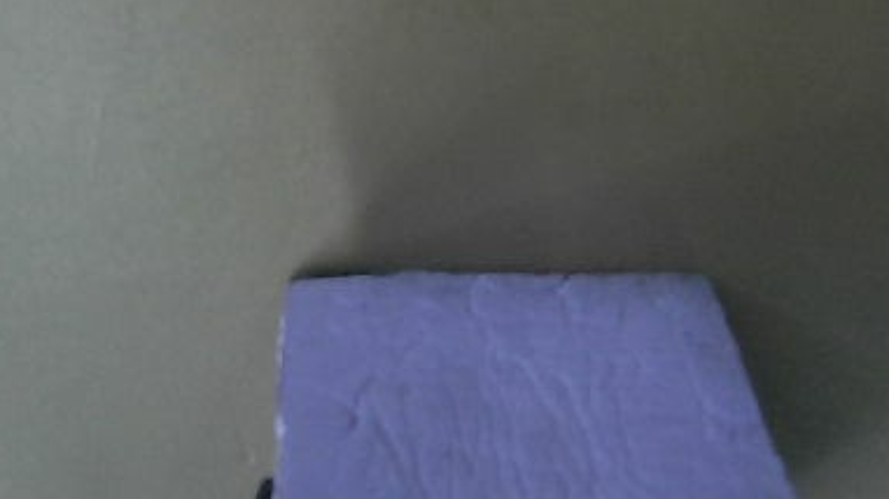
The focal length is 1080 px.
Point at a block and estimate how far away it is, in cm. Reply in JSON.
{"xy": [533, 488], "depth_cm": 12.2}
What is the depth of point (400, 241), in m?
0.16
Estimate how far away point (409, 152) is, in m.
0.15
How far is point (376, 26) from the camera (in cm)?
14.1
